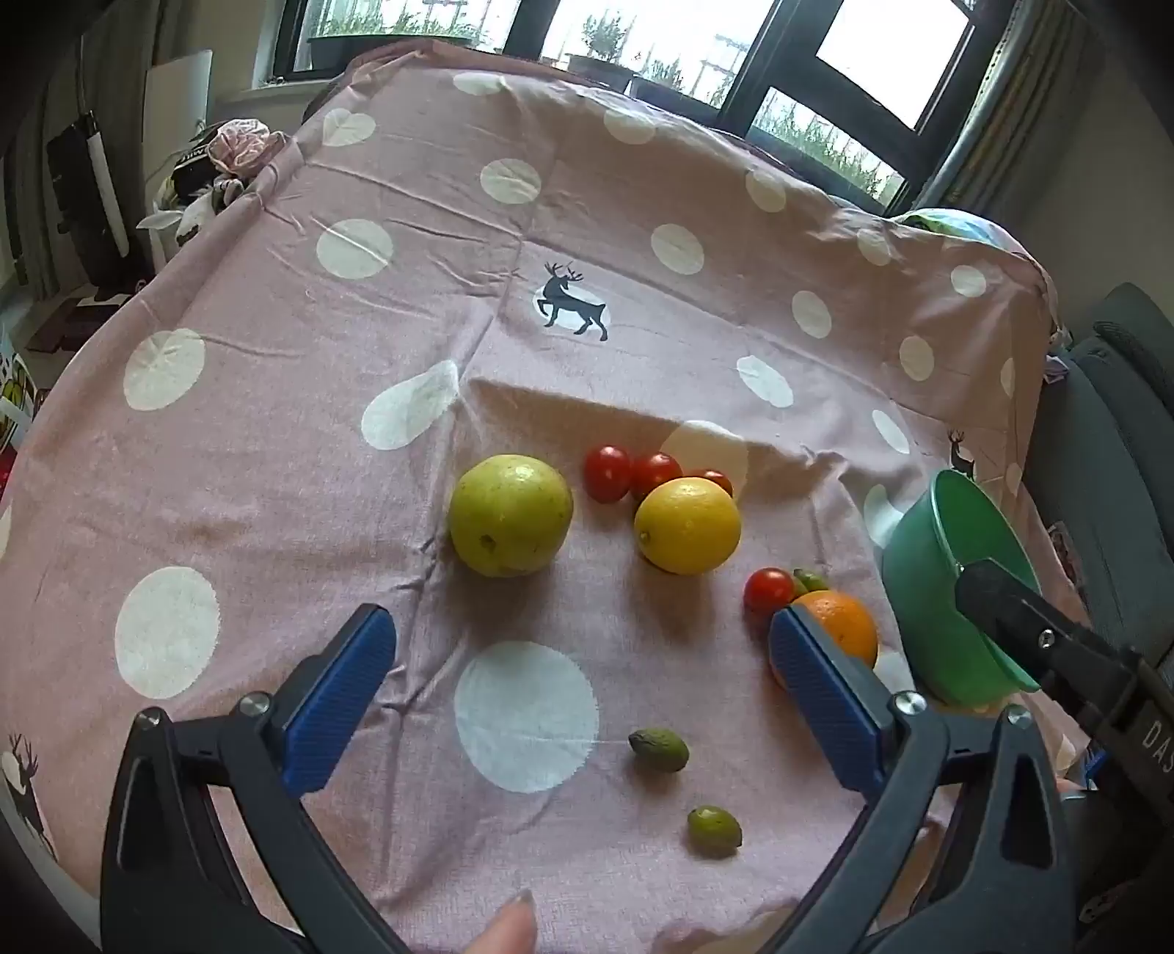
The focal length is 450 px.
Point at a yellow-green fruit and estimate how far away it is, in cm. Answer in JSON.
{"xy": [511, 508], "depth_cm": 17.3}
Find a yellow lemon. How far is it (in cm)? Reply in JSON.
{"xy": [687, 525], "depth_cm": 20.9}
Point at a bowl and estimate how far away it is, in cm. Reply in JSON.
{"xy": [955, 525], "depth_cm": 30.3}
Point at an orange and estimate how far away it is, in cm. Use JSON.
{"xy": [841, 614], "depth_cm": 19.0}
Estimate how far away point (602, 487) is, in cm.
24.5
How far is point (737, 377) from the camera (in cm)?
37.7
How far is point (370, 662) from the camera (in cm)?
9.3
